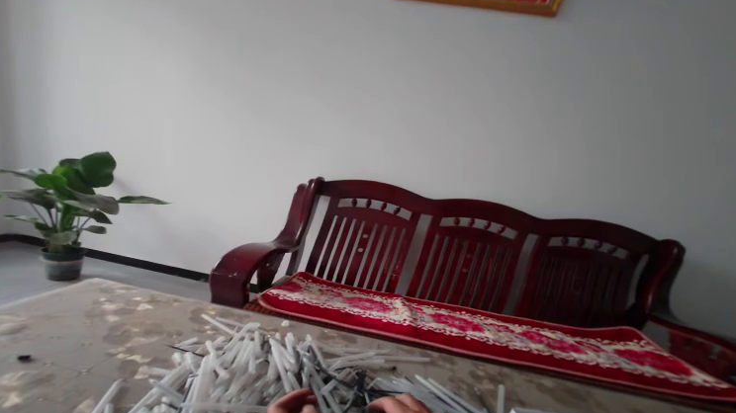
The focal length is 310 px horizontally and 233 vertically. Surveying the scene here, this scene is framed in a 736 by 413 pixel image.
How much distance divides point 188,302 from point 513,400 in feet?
2.354

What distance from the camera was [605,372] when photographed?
896mm

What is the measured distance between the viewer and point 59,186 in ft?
4.397

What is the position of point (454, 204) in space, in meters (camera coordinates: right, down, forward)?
(0.406, -0.003, 1.519)

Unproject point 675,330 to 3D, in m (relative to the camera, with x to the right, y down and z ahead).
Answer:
(1.258, 0.674, 1.229)

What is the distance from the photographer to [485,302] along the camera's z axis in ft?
4.583

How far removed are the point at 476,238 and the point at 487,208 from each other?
0.643 ft

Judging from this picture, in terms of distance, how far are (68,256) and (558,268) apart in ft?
8.104

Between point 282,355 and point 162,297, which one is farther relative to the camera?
point 162,297

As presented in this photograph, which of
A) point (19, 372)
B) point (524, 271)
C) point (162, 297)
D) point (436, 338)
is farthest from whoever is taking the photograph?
point (524, 271)

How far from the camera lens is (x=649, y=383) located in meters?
0.883

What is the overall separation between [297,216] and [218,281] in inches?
24.51

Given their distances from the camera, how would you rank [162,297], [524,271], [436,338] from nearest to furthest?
[162,297] < [436,338] < [524,271]

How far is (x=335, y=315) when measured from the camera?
3.048 feet

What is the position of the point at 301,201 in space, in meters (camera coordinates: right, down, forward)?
(-0.311, -0.027, 1.471)

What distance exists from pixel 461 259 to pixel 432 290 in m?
0.237

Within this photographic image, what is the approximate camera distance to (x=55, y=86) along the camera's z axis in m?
1.449

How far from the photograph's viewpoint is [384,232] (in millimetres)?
1479

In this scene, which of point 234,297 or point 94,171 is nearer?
point 234,297

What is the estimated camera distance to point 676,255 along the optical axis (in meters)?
1.374

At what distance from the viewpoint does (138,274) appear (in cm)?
169.0

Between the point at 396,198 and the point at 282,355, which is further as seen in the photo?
the point at 396,198

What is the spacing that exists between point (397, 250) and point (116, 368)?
3.845 ft
